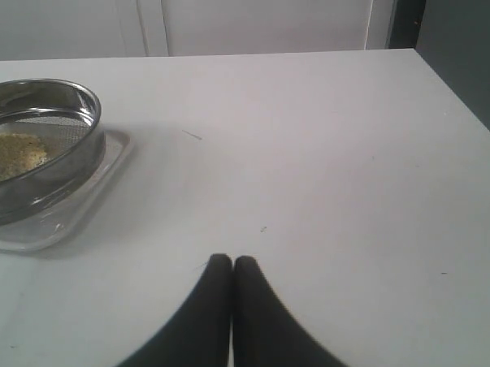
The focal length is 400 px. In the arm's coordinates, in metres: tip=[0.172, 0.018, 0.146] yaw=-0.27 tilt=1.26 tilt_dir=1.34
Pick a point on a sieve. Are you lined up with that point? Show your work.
Sieve: at (58, 111)
Going straight down, the gripper lands: below the image
Error right in the image ≈ -0.224 m
Error up in the image ≈ 0.359 m
Image right, in the arm's axes = (cos(yaw), sin(yaw)) = (cos(-0.27), sin(-0.27)) = (0.964, -0.267)
Image up, in the arm's axes = (-sin(yaw), cos(yaw)) = (0.267, 0.964)
Move = error right × image right + error up × image up = -0.224 × (0.964, -0.267) + 0.359 × (0.267, 0.964) = (-0.120, 0.406) m
New position = tip + move = (0.172, 0.018) + (-0.120, 0.406) = (0.052, 0.424) m
Length of the move = √((-0.120)² + 0.406²) = 0.423 m
Lined up (within 0.02 m)? 0.423 ≥ 0.02, so no
